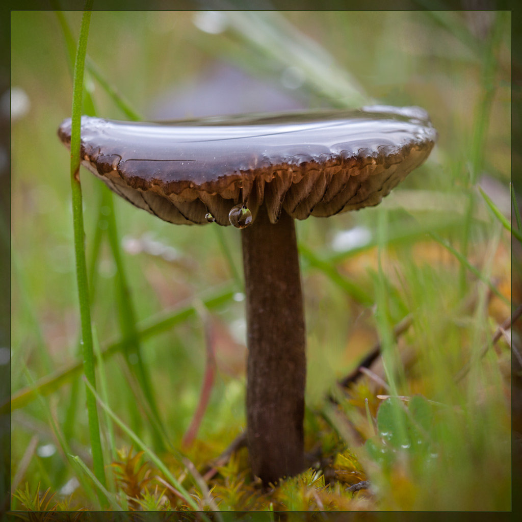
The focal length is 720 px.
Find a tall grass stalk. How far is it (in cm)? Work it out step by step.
Position in the image: (81, 248)
Edge pixels: (88, 0), (103, 500)
Size in pixels = √((103 - 88)² + (500 - 0)²) = 500 px
Physical size ≈ 4.8 cm
Depth = focal length · physical size / size in pixels = 720 · 4.8 / 500 = 6.9 cm
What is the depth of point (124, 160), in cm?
6.5
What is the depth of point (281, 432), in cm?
8.1
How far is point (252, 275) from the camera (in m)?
0.080
